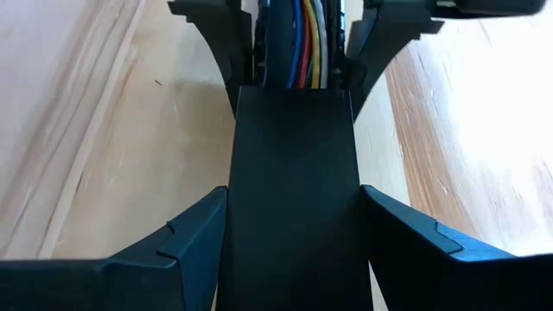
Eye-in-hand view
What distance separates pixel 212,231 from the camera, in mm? 78 millimetres
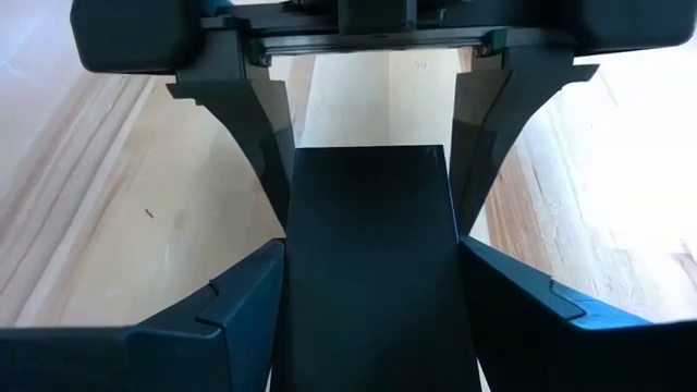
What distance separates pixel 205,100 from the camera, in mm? 109 millimetres
